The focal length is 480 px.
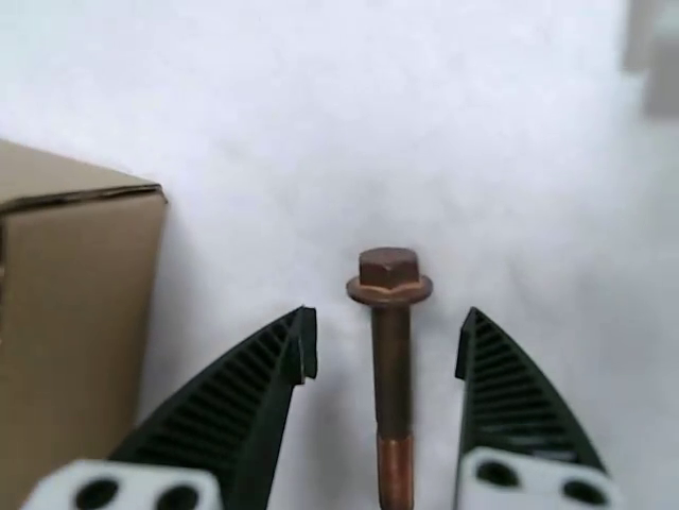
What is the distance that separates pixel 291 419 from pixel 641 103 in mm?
122

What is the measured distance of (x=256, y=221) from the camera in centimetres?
13.1

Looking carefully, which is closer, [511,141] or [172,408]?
[172,408]

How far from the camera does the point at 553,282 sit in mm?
121

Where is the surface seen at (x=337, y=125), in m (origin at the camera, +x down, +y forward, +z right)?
(-0.033, 0.123, 0.000)

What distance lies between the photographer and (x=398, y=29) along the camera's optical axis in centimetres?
11.6

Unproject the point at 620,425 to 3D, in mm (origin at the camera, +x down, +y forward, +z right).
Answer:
(45, 125, 73)

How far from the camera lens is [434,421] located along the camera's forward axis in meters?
0.13

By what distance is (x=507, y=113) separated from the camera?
115 millimetres

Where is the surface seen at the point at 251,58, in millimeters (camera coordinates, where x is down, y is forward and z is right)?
(-50, 123, -22)

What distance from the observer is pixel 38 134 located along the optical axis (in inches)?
5.38

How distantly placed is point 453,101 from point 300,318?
0.217 feet

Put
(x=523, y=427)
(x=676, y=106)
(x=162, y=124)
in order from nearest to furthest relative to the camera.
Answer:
1. (x=523, y=427)
2. (x=676, y=106)
3. (x=162, y=124)

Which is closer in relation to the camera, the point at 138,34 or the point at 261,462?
the point at 261,462

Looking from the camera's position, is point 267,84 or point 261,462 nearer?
point 261,462

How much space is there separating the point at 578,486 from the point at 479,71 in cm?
8.9

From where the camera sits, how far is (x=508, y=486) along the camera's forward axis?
0.07m

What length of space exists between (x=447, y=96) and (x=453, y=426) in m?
0.09

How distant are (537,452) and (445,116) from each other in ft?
0.25

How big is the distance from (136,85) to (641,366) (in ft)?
0.49

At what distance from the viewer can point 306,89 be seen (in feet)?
0.40

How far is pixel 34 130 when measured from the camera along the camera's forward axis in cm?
13.7

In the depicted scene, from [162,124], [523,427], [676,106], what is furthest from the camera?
[162,124]
